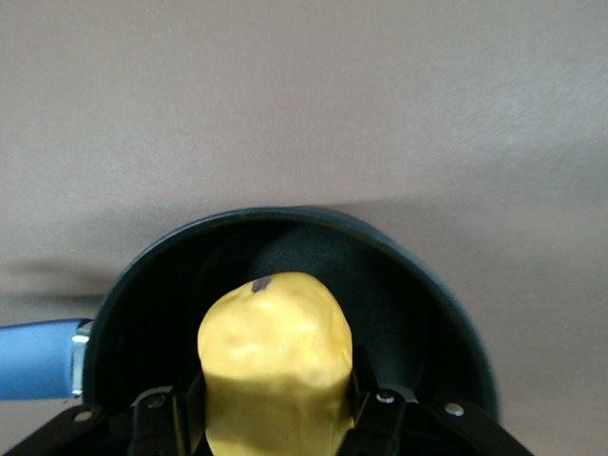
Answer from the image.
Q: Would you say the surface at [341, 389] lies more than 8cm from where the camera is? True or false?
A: true
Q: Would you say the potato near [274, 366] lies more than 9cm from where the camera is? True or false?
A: true
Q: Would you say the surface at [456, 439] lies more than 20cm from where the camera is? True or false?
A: false
